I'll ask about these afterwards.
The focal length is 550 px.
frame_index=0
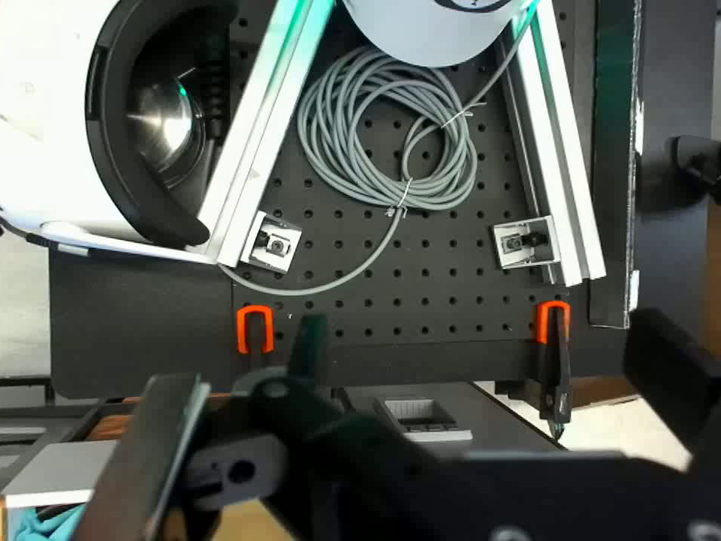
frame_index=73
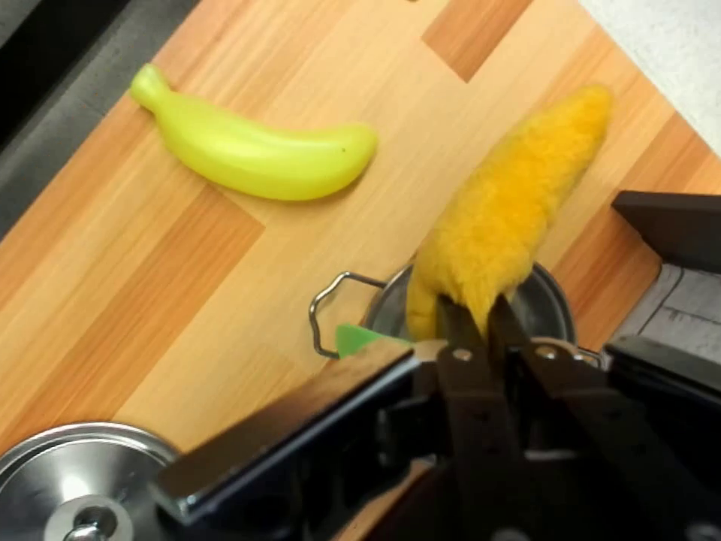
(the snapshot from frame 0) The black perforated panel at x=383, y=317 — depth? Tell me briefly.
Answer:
Looks like 0.492 meters.
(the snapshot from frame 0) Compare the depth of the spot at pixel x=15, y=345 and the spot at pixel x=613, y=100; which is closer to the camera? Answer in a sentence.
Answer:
The closer one is the spot at pixel x=613, y=100.
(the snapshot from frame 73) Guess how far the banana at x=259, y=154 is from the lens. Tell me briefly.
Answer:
Estimated at 0.213 meters.
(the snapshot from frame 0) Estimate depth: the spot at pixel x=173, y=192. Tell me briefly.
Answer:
0.452 meters.
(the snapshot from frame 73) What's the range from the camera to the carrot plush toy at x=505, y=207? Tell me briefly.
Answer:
Roughly 0.159 meters.
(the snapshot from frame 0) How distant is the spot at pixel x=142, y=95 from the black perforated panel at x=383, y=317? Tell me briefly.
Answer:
Close to 0.261 meters.
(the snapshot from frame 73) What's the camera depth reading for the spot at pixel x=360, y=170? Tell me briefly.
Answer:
Depth: 0.232 meters.
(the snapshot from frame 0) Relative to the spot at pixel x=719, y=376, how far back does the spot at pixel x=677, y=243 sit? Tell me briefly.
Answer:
0.461 meters, approximately.
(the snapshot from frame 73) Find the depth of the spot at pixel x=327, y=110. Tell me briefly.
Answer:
Roughly 0.242 meters.
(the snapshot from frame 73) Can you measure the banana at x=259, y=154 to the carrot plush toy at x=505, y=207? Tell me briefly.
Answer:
Looks like 0.101 meters.
